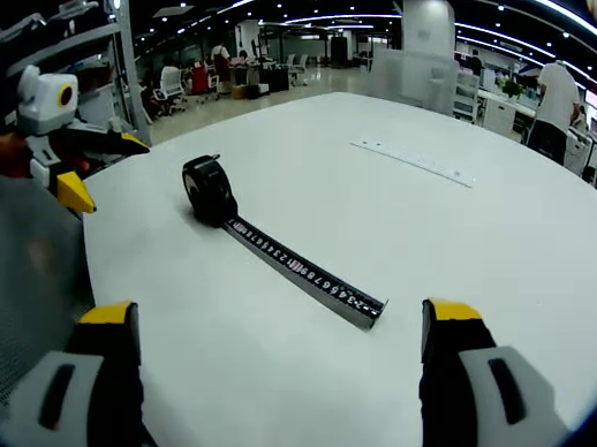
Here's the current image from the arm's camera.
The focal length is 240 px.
Q: What depth does the camera see the spot at pixel (350, 19) at? Measure in m.
A: 4.409m
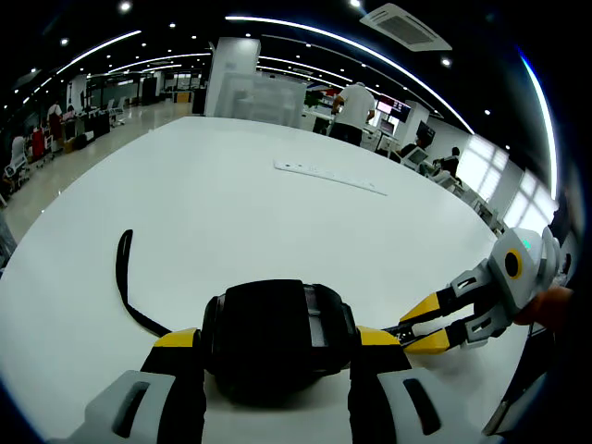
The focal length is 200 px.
Q: What depth does the camera see the spot at pixel (282, 266) at? Measure in m.
A: 0.192m
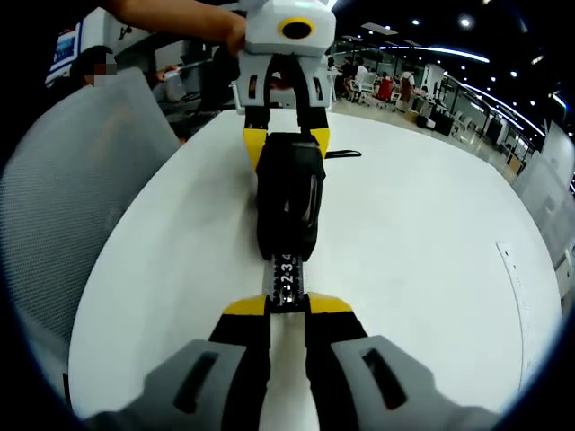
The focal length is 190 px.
Q: What depth does the camera see the spot at pixel (396, 257) at? Measure in m.
A: 0.162m
